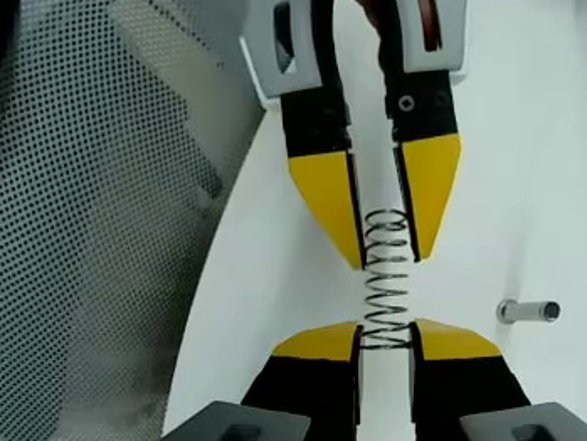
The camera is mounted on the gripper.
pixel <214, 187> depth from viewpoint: 28.9 cm
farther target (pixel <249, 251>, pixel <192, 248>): Pixel <192, 248>
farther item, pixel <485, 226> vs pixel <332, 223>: Pixel <485, 226>
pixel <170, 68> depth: 21.5 cm
